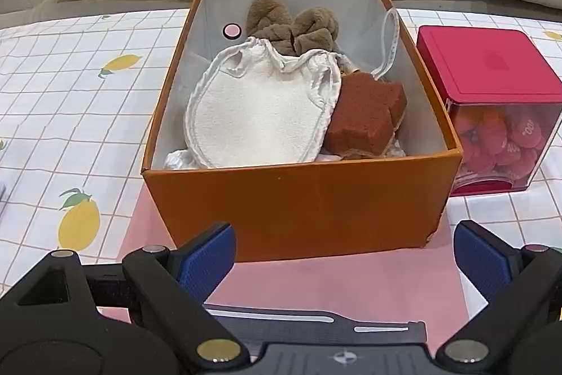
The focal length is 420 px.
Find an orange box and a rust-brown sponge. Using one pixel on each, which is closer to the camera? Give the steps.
Orange box: at (303, 203), depth ~ 27.8 cm
Rust-brown sponge: at (368, 115), depth ~ 33.7 cm
Compare the depths: 27.8 < 33.7
Closer: orange box
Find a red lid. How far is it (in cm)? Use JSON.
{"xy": [492, 64], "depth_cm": 34.7}
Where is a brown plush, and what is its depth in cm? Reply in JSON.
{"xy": [317, 28], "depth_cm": 42.5}
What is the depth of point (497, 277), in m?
0.103
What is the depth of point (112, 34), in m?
0.577
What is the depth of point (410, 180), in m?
0.277
